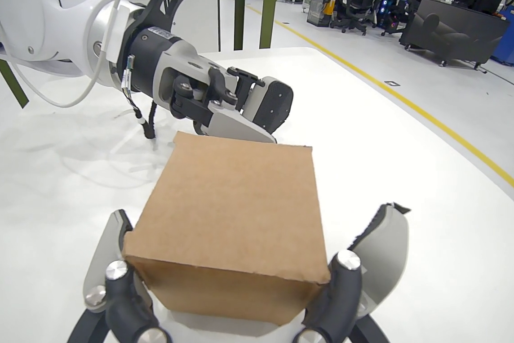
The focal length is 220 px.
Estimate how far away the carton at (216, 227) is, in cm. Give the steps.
Real size ≈ 7.8 cm
Endpoints: (138, 218), (324, 240)
Size in pixels = sqrt((324 - 138)^2 + (240 - 218)^2) = 187 px
Depth = focal length * real size / size in pixels = 220 * 7.8 / 187 = 9.2 cm
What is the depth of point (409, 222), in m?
0.184
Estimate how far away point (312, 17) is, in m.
3.587
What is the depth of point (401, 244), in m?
0.073
